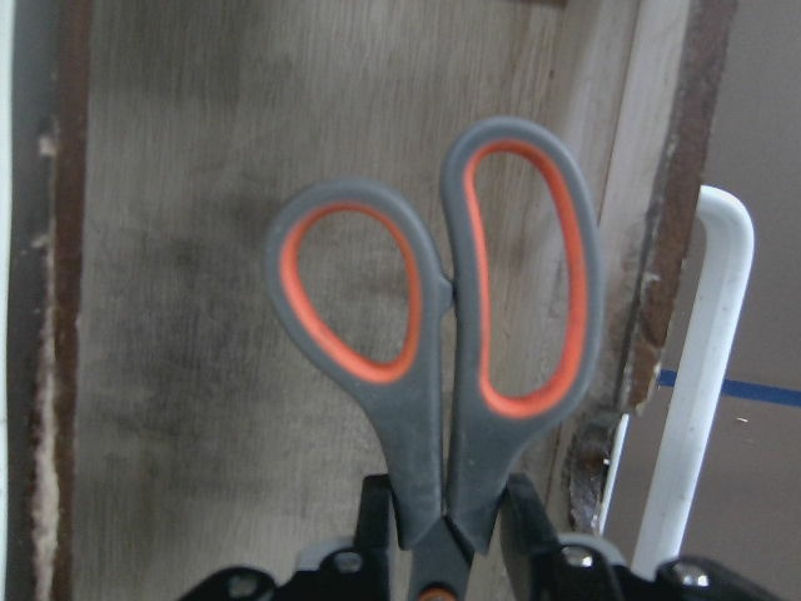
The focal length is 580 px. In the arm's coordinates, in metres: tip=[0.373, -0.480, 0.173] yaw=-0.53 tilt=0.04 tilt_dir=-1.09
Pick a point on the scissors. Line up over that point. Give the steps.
Scissors: pixel (446, 513)
Where the gripper would land: (446, 511)
Offset right in the picture ≈ -0.001 m
Offset up in the picture ≈ 0.006 m
Picture right, in the arm's axes = (cos(yaw), sin(yaw)) = (cos(-0.53), sin(-0.53)) = (0.863, -0.506)
Picture up, in the arm's axes = (-sin(yaw), cos(yaw)) = (0.506, 0.863)
Move = offset right × picture right + offset up × picture up = -0.001 × (0.863, -0.506) + 0.006 × (0.506, 0.863) = (0.002, 0.006) m
Target = tip + move = (0.373, -0.480) + (0.002, 0.006) = (0.375, -0.474) m
Distance to move = √(0.002² + 0.006²) = 0.006 m
Lined up before the move (within 0.02 m)? 0.006 < 0.02, so yes
